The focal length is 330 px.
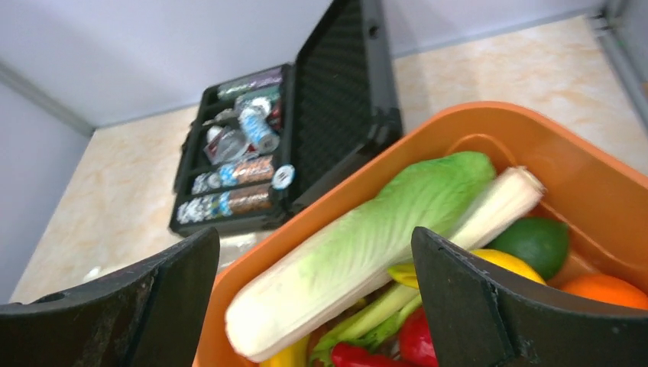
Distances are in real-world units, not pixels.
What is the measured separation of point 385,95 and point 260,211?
250 mm

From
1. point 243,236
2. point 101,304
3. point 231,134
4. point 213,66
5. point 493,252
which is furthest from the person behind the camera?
point 213,66

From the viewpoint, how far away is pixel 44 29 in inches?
25.48

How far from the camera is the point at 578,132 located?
44.2cm

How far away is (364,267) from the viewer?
29.8cm

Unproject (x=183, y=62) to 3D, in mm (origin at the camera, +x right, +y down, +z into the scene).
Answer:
(-300, -263, 699)

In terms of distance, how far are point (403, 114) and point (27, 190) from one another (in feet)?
2.862

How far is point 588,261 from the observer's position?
1.110 ft

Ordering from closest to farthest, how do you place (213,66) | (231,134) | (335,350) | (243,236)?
(335,350), (243,236), (231,134), (213,66)

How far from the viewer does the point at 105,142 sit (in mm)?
833

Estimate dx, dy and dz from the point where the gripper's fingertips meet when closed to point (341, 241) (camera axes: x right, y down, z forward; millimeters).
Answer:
(20, 31, 159)

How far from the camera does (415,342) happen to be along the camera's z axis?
313 mm

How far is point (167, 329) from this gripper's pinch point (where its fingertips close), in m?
0.070

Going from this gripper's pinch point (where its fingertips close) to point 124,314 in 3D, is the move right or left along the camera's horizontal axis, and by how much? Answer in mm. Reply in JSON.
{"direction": "left", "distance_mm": 42}

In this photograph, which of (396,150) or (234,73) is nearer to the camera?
(396,150)

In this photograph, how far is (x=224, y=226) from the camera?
1.678ft

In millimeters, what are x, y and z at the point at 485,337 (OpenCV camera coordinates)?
(41, 38, 83)

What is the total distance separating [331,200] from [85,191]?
0.708 meters

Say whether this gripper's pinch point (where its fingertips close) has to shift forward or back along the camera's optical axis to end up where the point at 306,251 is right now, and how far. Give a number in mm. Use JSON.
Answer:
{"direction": "forward", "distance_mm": 166}

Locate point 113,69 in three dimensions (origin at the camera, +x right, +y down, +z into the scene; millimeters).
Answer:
(-470, -259, 729)

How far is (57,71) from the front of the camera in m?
0.747

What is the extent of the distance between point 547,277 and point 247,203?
1.248 feet

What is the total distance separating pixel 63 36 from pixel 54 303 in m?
0.824

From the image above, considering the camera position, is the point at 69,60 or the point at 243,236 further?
the point at 69,60

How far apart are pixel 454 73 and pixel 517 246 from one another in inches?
13.97

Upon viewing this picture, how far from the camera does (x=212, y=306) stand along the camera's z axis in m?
0.316
